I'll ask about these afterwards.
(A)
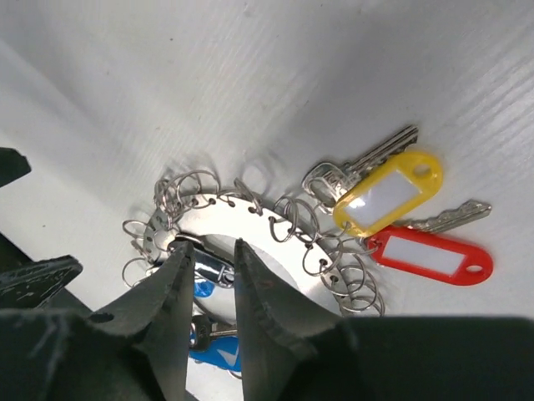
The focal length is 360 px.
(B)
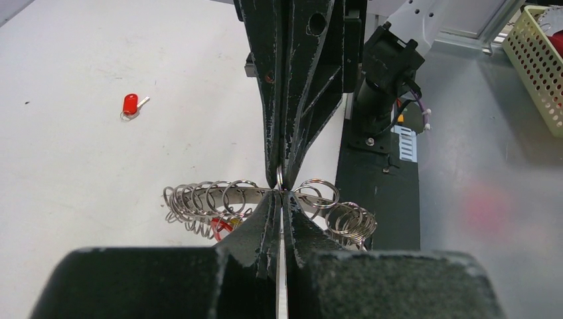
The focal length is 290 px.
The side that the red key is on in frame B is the left.
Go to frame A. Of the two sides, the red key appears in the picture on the right.
